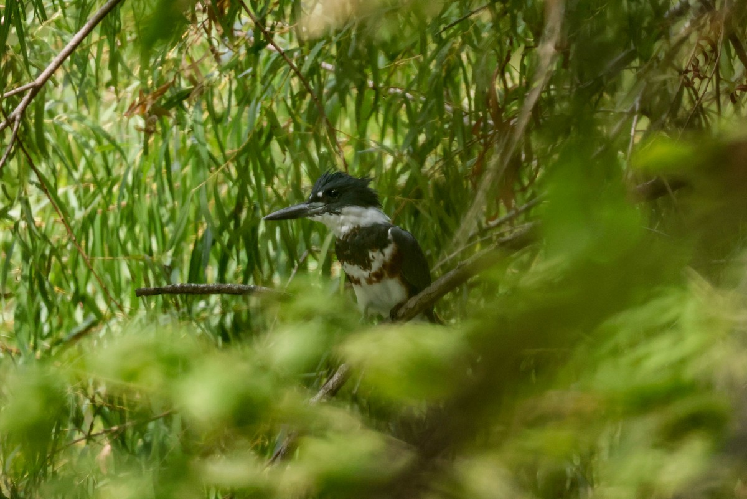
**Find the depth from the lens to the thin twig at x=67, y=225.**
I'd say 1.23 metres.

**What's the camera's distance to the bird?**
I'd say 1.39 metres.

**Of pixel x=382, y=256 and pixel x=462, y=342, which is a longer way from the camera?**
Pixel x=382, y=256 lies farther out.

